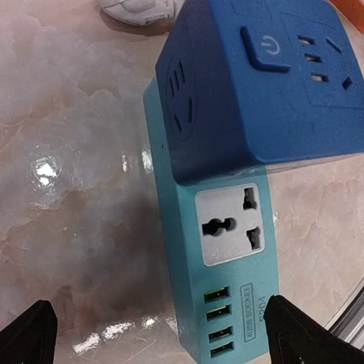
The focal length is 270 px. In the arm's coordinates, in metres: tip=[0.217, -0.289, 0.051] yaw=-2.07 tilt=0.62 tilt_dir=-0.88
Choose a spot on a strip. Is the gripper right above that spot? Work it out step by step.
Strip: at (227, 304)
Spot straight below the gripper: (138, 287)
Error right in the picture ≈ 0.037 m
Error up in the picture ≈ -0.005 m
Picture right, in the arm's axes = (cos(yaw), sin(yaw)) = (cos(-2.07), sin(-2.07)) = (-0.479, -0.878)
Picture up, in the arm's axes = (-sin(yaw), cos(yaw)) = (0.878, -0.479)
Move = error right × picture right + error up × picture up = 0.037 × (-0.479, -0.878) + (-0.005) × (0.878, -0.479) = (-0.022, -0.030) m
Goal = tip + move = (0.217, -0.289) + (-0.022, -0.030) = (0.195, -0.319) m
Length of the move = √((-0.022)² + (-0.030)²) = 0.037 m
Lined up (within 0.02 m)? 0.037 ≥ 0.02, so no
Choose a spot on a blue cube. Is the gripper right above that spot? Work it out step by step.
Blue cube: at (269, 84)
Spot straight below the gripper: (138, 287)
Error right in the picture ≈ 0.016 m
Error up in the picture ≈ 0.069 m
Picture right, in the arm's axes = (cos(yaw), sin(yaw)) = (cos(-2.07), sin(-2.07)) = (-0.479, -0.878)
Picture up, in the arm's axes = (-sin(yaw), cos(yaw)) = (0.878, -0.479)
Move = error right × picture right + error up × picture up = 0.016 × (-0.479, -0.878) + 0.069 × (0.878, -0.479) = (0.053, -0.047) m
Goal = tip + move = (0.217, -0.289) + (0.053, -0.047) = (0.270, -0.336) m
Length of the move = √(0.053² + (-0.047)²) = 0.071 m
Lined up (within 0.02 m)? 0.071 ≥ 0.02, so no
